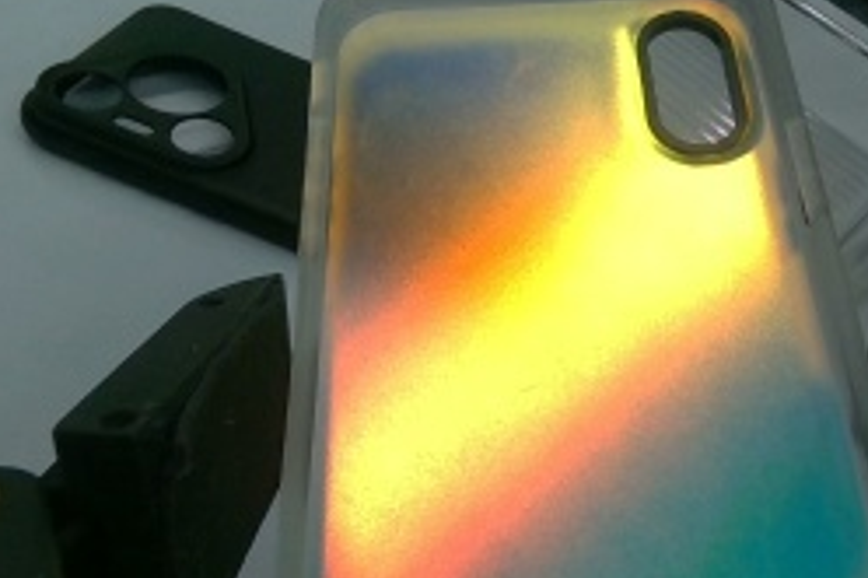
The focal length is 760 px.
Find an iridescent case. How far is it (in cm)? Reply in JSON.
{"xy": [600, 548], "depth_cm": 7.7}
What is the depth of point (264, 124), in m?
0.236
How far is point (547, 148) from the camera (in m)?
0.100
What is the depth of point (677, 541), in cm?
7.7
